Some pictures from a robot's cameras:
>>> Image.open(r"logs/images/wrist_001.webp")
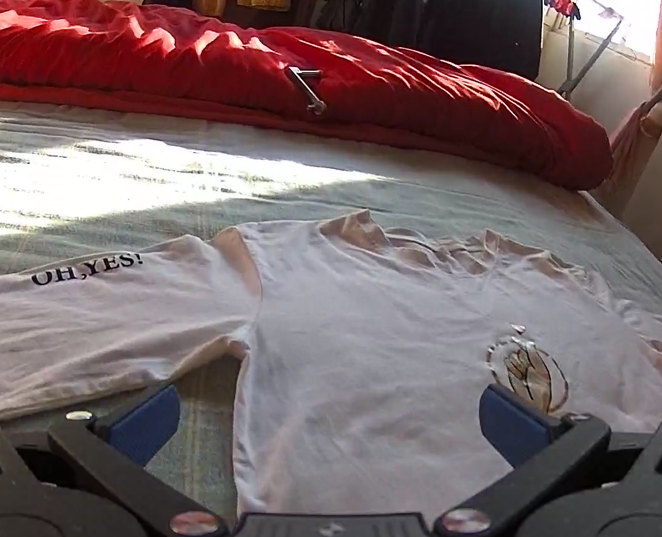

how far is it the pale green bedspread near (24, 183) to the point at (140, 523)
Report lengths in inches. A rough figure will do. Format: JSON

{"answer_in": 18}

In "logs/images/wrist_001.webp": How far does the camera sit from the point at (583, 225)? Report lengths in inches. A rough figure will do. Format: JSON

{"answer_in": 30}

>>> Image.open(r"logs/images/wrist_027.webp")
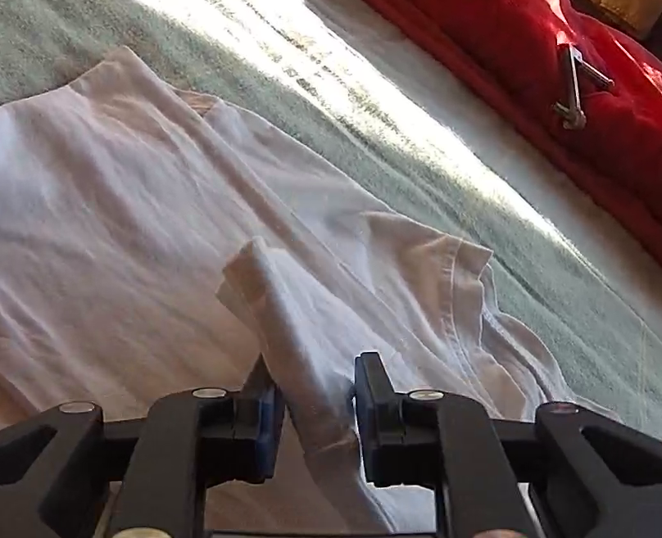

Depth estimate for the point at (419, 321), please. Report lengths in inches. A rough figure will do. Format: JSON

{"answer_in": 10}

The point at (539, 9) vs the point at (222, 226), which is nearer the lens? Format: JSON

{"answer": "point at (222, 226)"}

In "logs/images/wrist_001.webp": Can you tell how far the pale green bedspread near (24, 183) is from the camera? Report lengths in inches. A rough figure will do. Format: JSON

{"answer_in": 16}

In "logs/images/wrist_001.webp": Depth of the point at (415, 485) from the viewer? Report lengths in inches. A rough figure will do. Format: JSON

{"answer_in": 9}

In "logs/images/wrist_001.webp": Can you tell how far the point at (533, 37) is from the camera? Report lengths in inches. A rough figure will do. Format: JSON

{"answer_in": 63}

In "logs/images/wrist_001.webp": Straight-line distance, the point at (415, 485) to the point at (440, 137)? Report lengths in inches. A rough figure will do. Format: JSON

{"answer_in": 28}

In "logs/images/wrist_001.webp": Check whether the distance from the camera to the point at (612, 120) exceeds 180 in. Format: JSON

{"answer": false}

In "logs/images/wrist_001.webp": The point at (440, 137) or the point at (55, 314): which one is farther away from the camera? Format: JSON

{"answer": "point at (440, 137)"}

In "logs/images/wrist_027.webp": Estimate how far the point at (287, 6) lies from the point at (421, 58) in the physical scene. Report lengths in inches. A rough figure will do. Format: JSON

{"answer_in": 6}

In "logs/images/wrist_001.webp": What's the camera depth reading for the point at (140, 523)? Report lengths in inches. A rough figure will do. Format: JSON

{"answer_in": 2}

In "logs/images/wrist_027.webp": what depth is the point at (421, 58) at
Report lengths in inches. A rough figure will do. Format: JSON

{"answer_in": 21}

